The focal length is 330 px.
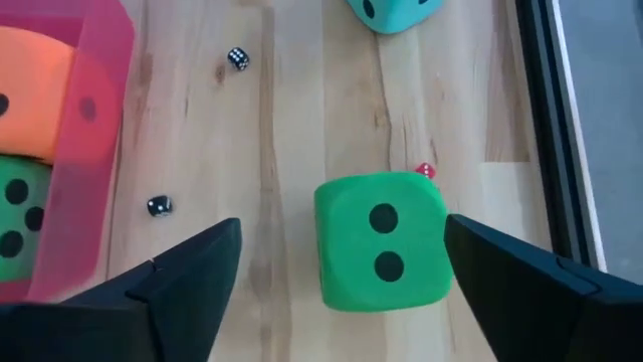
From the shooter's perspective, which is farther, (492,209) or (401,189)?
(492,209)

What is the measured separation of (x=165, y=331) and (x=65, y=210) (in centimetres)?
20.9

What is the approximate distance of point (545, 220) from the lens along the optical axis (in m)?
0.269

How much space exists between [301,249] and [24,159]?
199 mm

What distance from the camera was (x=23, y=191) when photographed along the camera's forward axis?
0.693ft

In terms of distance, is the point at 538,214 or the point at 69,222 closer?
the point at 69,222

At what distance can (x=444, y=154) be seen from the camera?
11.00 inches

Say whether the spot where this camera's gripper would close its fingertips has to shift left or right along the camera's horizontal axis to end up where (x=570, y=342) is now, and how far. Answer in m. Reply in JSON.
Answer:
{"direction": "right", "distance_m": 0.036}

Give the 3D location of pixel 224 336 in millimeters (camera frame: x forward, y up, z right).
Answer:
(249, -120, -72)

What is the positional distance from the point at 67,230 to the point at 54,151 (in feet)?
0.178

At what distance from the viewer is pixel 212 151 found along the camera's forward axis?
0.277 meters

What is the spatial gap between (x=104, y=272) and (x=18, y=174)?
0.305 ft

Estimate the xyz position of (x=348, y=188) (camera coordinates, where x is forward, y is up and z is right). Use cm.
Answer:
(19.3, -0.5, 1.7)

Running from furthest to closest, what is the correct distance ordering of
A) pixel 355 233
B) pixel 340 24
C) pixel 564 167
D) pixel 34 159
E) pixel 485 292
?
pixel 340 24
pixel 564 167
pixel 34 159
pixel 355 233
pixel 485 292

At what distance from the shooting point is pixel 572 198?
0.853ft

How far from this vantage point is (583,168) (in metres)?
0.265

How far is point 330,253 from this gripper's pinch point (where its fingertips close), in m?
0.080

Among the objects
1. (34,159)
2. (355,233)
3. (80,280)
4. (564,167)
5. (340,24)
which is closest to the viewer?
(355,233)

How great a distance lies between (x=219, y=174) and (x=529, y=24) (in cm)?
30.6

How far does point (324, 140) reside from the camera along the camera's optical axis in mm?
280

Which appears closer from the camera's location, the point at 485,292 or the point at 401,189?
the point at 485,292

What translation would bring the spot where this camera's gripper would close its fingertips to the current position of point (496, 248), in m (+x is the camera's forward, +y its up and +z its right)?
(-0.029, 0.001, 0.033)

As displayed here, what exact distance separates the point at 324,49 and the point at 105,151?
0.202m

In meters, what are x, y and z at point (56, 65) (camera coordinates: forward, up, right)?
(0.209, 0.073, -0.169)

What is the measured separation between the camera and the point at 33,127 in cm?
19.9

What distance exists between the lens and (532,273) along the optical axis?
0.226ft

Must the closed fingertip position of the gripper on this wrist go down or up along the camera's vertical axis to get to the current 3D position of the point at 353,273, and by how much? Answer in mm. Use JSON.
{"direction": "down", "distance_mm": 34}
